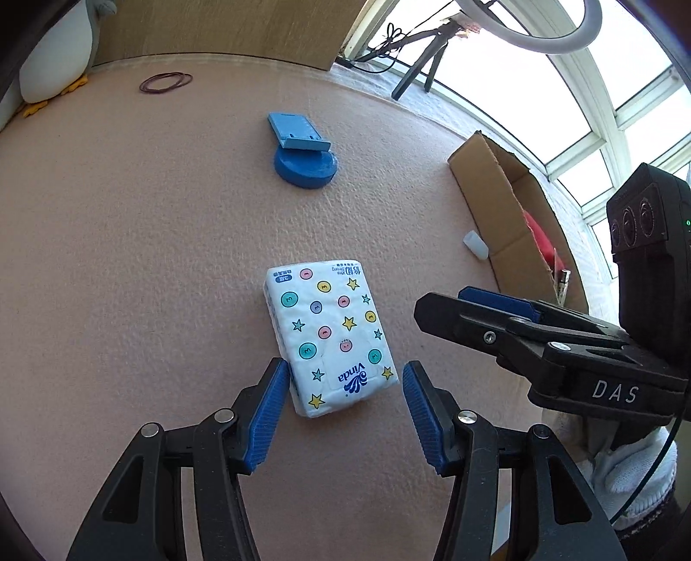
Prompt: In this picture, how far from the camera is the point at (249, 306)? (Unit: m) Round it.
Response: 0.14 metres

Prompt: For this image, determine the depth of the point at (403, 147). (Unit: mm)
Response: 272 millimetres

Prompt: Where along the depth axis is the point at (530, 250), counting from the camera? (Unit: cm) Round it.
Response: 21 centimetres

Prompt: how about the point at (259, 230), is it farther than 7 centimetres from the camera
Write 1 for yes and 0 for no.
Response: 1

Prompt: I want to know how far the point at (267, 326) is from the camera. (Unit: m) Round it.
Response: 0.14 metres

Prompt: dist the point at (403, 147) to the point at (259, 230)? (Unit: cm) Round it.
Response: 21 centimetres

